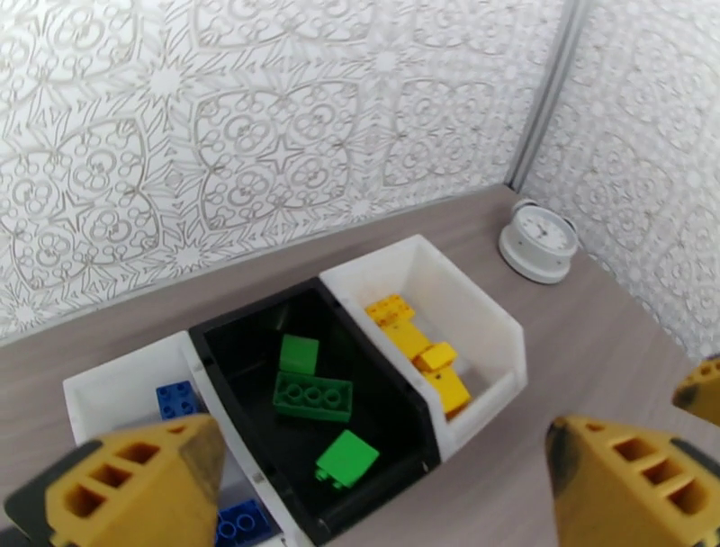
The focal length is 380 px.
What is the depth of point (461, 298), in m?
0.351
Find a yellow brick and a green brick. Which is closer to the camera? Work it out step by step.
Yellow brick: pixel (403, 333), depth ≈ 34.4 cm
Green brick: pixel (298, 352), depth ≈ 31.2 cm
Depths: 31.2 < 34.4
Closer: green brick
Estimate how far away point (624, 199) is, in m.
0.537
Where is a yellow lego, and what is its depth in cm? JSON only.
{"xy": [388, 310], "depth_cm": 38.7}
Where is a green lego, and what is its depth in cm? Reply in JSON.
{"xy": [348, 458], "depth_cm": 24.9}
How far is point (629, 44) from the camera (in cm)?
42.7
